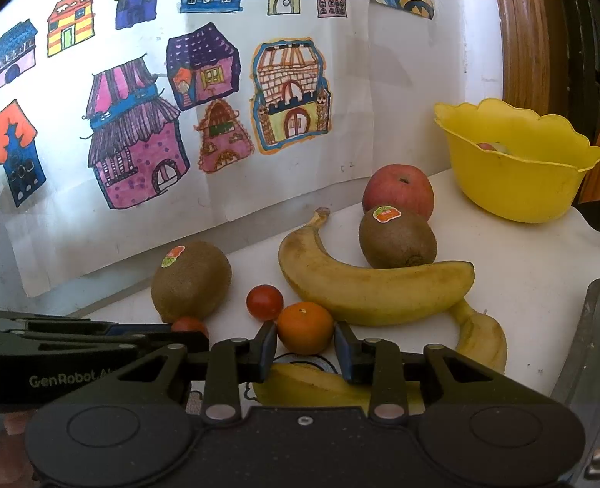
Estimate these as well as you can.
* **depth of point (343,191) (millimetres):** 304
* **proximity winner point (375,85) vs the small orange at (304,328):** small orange at (304,328)
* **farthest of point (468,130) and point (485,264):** point (468,130)
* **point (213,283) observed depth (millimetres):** 186
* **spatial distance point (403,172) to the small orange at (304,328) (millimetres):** 170
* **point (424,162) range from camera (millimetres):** 358
